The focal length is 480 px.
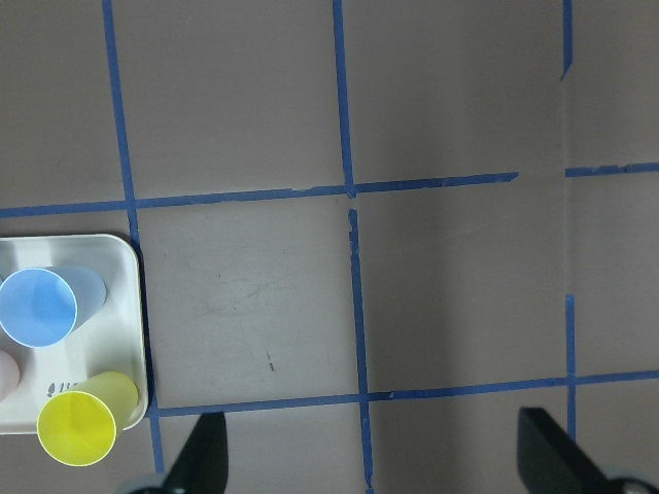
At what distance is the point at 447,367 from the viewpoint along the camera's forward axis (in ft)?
1.800

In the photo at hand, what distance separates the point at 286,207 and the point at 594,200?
1.122 feet

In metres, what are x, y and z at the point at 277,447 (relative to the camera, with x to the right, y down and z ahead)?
(-0.064, 0.230, 0.555)

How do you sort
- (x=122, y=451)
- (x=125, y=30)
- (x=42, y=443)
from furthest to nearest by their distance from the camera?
(x=122, y=451) → (x=125, y=30) → (x=42, y=443)

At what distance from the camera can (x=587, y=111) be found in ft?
1.706

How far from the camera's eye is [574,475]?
111 mm

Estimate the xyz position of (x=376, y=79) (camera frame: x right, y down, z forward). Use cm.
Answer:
(4.7, -18.2, 51.3)

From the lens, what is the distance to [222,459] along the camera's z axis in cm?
14.1

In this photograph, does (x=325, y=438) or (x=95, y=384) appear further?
(x=325, y=438)

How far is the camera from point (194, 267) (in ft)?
1.743

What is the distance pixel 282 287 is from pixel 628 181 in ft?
1.320

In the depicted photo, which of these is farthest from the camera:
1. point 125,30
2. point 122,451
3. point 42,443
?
point 122,451

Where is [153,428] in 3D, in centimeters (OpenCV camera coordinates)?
(-20.5, 20.7, 54.9)

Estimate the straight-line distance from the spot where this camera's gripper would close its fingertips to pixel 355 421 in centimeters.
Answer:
41.8

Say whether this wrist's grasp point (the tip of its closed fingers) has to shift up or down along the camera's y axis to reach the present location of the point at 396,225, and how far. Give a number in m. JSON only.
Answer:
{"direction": "up", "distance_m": 0.083}

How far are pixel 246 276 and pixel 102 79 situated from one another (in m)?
0.260

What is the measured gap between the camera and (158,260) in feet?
1.737

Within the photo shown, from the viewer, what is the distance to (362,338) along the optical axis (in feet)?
1.782

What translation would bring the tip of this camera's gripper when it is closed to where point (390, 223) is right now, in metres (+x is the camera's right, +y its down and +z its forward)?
(0.052, -0.085, 0.369)

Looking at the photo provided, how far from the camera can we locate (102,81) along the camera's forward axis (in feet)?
1.666

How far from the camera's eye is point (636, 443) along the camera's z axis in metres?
0.563

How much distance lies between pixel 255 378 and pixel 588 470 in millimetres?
469

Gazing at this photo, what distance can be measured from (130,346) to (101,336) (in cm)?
3.4

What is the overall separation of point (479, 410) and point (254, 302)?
288 mm

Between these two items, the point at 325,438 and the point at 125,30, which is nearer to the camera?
the point at 125,30

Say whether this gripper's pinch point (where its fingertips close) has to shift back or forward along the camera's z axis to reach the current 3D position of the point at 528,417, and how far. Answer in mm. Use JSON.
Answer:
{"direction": "back", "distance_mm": 23}

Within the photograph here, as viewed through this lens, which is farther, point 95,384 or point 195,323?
point 195,323
